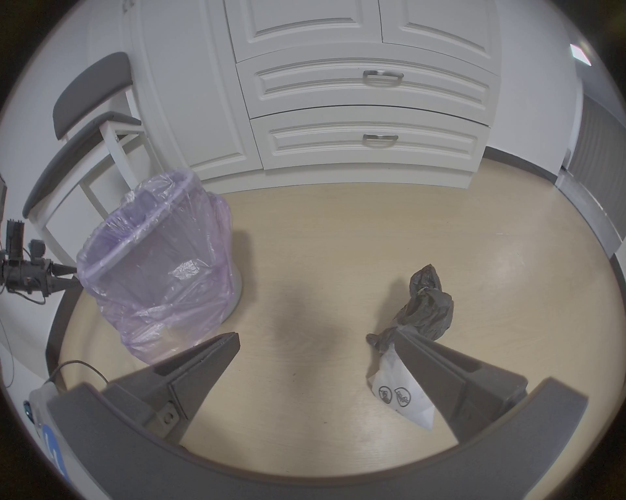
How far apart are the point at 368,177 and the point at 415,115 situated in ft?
0.848

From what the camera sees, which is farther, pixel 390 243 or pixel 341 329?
pixel 390 243

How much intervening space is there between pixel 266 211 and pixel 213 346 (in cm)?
50.6

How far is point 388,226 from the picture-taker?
1.381ft

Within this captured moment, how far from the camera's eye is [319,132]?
1.496ft

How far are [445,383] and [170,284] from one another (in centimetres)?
22.9

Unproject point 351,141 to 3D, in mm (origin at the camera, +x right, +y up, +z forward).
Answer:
(121, 340, 464)

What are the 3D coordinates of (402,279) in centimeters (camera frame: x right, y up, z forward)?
(18.0, -5.9, 31.6)

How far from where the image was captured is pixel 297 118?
426 mm

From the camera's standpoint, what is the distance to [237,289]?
12.62 inches

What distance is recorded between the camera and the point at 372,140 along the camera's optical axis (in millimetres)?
453

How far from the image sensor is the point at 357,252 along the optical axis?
0.377 m

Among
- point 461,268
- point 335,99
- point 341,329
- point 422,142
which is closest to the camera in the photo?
point 341,329

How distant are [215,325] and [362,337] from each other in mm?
227

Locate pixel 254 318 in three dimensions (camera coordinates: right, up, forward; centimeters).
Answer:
(-11.3, -13.1, 30.2)

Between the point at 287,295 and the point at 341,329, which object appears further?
the point at 287,295

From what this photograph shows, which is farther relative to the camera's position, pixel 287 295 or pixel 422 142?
pixel 422 142

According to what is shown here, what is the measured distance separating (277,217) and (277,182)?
0.670 ft

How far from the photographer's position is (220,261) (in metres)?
0.192

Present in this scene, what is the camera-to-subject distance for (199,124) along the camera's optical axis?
431 mm

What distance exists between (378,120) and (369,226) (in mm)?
320

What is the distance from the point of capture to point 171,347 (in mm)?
147

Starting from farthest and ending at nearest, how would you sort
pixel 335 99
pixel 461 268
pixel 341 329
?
pixel 335 99 > pixel 461 268 > pixel 341 329
